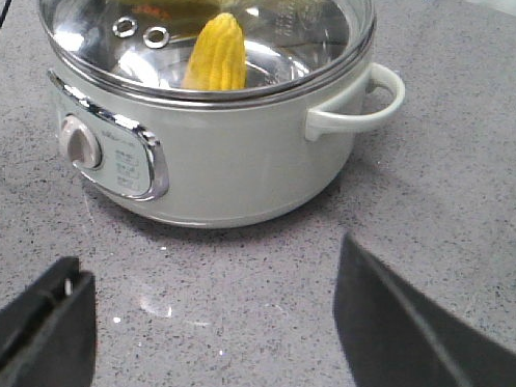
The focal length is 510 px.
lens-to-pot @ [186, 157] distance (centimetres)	31.9
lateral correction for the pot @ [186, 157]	left
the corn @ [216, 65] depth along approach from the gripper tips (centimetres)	29.4
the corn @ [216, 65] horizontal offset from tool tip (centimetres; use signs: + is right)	0.6
